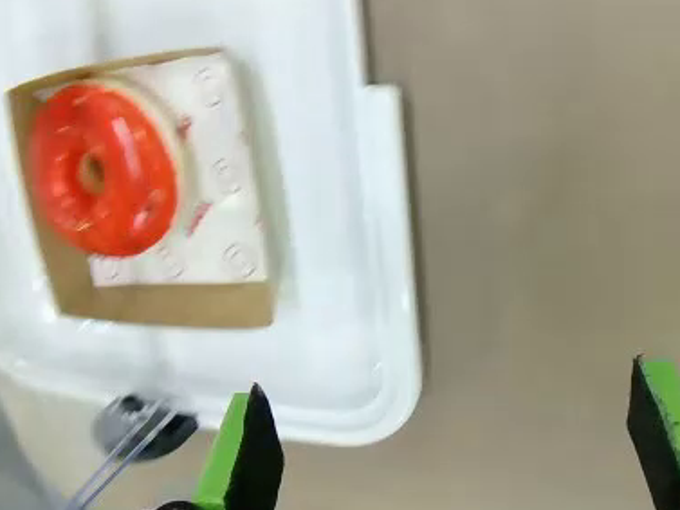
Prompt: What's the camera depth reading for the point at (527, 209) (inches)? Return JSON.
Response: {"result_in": 11.2}

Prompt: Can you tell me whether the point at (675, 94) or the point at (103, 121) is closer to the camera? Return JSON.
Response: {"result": "point at (675, 94)"}

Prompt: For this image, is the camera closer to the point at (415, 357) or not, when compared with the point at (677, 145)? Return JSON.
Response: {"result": false}

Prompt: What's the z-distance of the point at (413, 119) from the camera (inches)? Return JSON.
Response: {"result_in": 11.2}

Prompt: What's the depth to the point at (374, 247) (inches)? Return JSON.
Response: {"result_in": 11.4}

